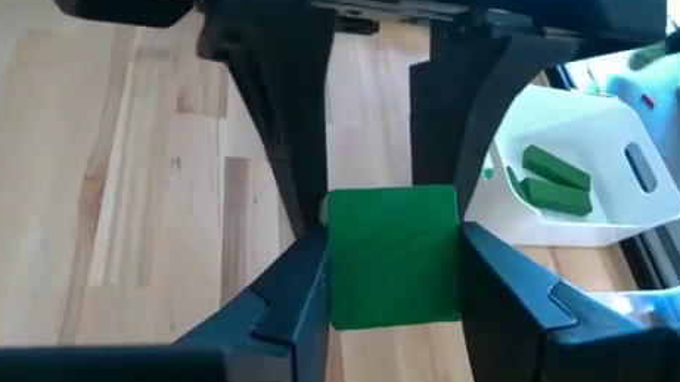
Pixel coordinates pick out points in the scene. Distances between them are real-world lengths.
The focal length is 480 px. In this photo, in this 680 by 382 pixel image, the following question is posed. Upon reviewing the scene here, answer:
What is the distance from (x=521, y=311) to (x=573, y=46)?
0.127 metres

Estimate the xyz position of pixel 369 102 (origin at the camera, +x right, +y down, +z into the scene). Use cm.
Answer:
(3.1, -9.2, 49.2)

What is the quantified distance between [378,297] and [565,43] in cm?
11.7

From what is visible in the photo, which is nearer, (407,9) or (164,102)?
(407,9)

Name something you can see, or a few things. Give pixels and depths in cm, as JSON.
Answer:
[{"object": "green cube", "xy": [396, 255], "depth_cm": 10.1}]

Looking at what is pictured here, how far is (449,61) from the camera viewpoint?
0.162 m

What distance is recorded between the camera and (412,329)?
15.10 inches

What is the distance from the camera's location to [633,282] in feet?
1.590

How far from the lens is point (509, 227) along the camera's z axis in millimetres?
416

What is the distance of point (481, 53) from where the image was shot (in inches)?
6.02

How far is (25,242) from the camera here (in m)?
0.324

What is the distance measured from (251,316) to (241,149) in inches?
14.13

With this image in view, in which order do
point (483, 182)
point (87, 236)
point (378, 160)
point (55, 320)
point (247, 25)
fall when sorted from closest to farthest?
1. point (247, 25)
2. point (55, 320)
3. point (87, 236)
4. point (483, 182)
5. point (378, 160)

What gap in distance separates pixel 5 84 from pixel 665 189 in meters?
0.588

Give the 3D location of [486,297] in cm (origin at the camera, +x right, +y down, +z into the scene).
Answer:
(2.3, 1.7, 7.7)

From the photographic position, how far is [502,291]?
7.6 centimetres

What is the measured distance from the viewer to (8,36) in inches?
15.57

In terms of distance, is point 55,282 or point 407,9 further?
point 55,282
